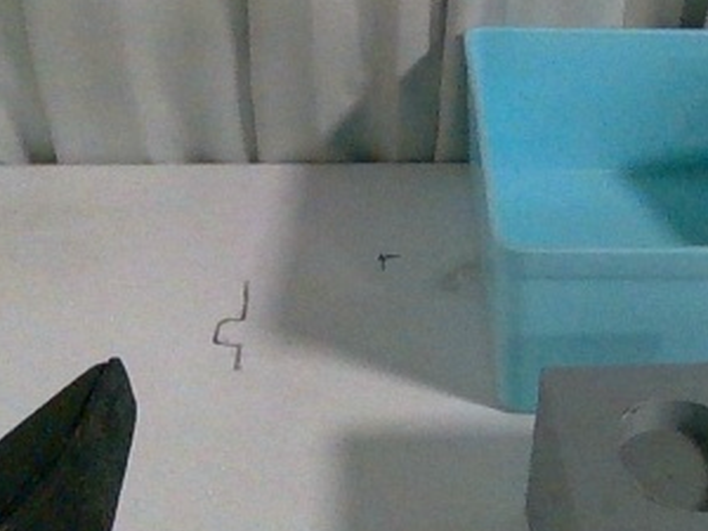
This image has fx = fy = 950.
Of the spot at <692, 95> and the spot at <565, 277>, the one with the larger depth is the spot at <692, 95>.
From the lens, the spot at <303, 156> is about 63.8 centimeters away.
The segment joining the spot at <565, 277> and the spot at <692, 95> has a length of 26.5 centimeters.
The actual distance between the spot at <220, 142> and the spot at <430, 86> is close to 14.7 centimeters.
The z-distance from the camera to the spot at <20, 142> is 63.9 centimeters.
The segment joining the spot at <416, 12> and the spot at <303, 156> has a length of 13.2 centimeters.
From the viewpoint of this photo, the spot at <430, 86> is 59.8 centimeters away.
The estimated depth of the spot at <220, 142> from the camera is 63.4 centimeters.
